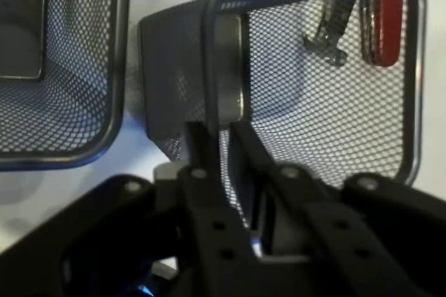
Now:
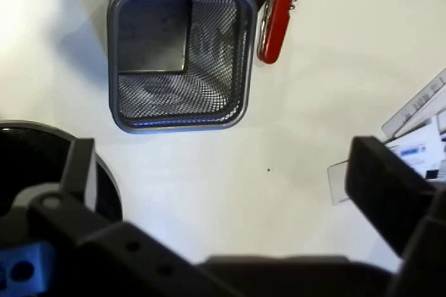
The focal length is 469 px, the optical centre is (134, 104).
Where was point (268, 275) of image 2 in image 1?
on the gripper
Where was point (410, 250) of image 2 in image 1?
on the gripper
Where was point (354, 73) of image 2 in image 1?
out of view
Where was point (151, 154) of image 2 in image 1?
hidden
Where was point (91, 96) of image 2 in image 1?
hidden
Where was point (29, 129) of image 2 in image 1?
hidden
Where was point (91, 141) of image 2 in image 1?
moved
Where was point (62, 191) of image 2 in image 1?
on the gripper
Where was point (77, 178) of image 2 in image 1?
on the gripper
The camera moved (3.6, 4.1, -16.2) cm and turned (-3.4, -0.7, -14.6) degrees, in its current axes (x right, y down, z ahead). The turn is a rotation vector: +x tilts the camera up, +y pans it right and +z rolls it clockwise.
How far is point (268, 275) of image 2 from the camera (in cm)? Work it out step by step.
Match in image 1: it moves with the camera, so can't triangulate
Depth by eye ≈ 9.2 cm
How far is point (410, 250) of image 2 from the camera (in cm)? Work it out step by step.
Match in image 1: it moves with the camera, so can't triangulate
Depth by eye ≈ 9.0 cm
